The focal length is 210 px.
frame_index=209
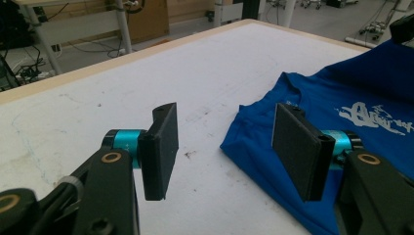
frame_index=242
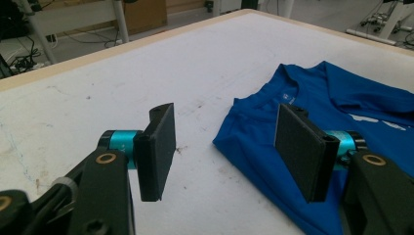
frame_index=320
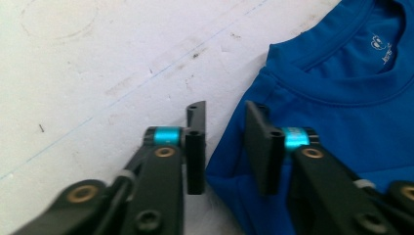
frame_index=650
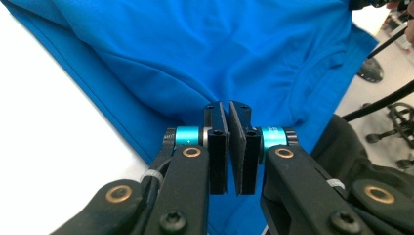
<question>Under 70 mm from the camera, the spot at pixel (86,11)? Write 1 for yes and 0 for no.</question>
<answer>0</answer>
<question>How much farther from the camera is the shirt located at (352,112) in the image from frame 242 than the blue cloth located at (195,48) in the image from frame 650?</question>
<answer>100 mm</answer>
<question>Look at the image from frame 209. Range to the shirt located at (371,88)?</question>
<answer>328 mm</answer>
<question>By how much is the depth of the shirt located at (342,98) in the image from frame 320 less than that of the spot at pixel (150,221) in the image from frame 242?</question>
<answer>46 mm</answer>
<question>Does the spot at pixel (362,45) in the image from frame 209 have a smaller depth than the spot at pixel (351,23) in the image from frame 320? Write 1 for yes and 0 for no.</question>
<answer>0</answer>
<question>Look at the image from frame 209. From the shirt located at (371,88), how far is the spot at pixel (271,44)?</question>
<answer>237 mm</answer>
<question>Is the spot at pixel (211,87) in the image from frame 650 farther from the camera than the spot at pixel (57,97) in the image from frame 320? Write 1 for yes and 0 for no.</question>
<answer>1</answer>
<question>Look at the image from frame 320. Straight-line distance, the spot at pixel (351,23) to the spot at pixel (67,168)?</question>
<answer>197 mm</answer>
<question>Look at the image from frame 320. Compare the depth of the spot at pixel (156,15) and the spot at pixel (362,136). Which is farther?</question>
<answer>The spot at pixel (156,15)</answer>
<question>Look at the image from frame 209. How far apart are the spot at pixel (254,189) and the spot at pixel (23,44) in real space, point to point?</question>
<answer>2557 mm</answer>
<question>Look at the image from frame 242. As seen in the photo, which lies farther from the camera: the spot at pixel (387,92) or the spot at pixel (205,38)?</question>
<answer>The spot at pixel (205,38)</answer>
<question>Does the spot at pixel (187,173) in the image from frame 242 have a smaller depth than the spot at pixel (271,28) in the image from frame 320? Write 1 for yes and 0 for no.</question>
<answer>0</answer>
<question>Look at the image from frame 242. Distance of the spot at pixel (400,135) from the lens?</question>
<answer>248 mm</answer>
